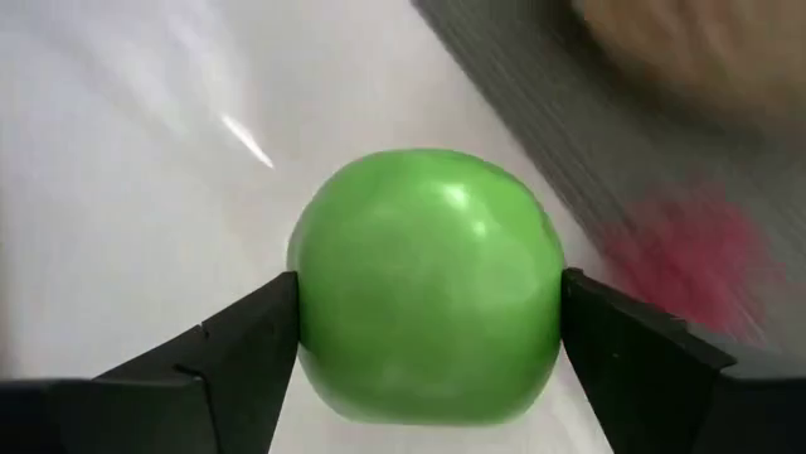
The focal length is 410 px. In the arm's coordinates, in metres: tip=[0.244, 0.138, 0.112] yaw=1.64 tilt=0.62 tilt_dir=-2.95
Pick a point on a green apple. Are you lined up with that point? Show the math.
Green apple: pixel (428, 289)
Going straight down, the gripper lands at: (440, 295)
Gap right in the picture ≈ -0.003 m
Gap up in the picture ≈ -0.001 m
Picture right, in the arm's axes = (cos(yaw), sin(yaw)) = (cos(1.64), sin(1.64)) = (-0.069, 0.998)
Picture up, in the arm's axes = (-sin(yaw), cos(yaw)) = (-0.998, -0.069)
Move = gap right × picture right + gap up × picture up = -0.003 × (-0.069, 0.998) + (-0.001) × (-0.998, -0.069) = (0.001, -0.003) m
Goal = tip + move = (0.244, 0.138) + (0.001, -0.003) = (0.245, 0.135) m
Length of the move = √(0.001² + (-0.003)²) = 0.003 m
Lined up (within 0.02 m)? 0.003 < 0.02, so yes
